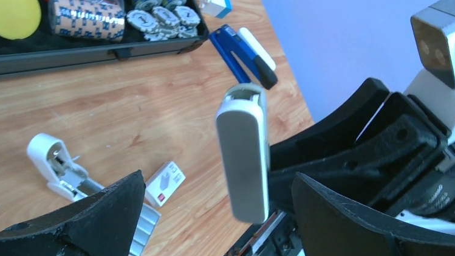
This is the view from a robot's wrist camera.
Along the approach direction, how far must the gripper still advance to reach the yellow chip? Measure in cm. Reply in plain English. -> Approx. 15.5 centimetres.
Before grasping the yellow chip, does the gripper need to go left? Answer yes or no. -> yes
